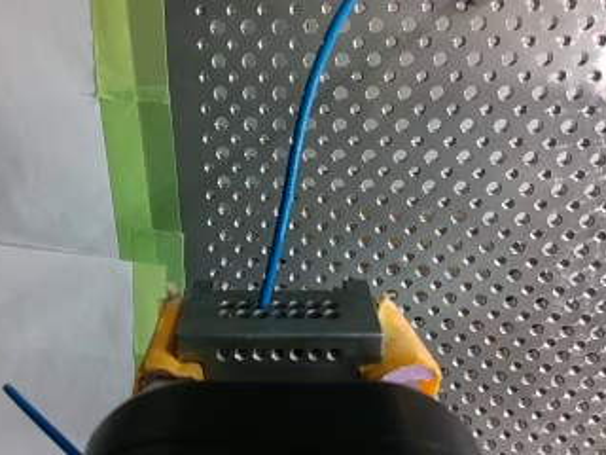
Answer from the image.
Question: Point (50, 418) vs point (508, 209), which is nearer the lens?
Answer: point (508, 209)

Question: Distance of point (514, 173) from the lens, in m?
Answer: 0.382 metres

Question: Say whether point (4, 402) sits closer to the lens than point (576, 110) does. Write 1 for yes and 0 for no.
Answer: 0

Question: Estimate depth: point (463, 306). I need it in m.
Answer: 0.409 metres

Question: Depth to point (256, 222), please. I need it in m.
Answer: 0.404 metres

Question: How far is point (463, 306) located from point (576, 110), in m?
Answer: 0.145 metres

Question: How far off is point (508, 209) from point (514, 173), in m?
Answer: 0.024 metres

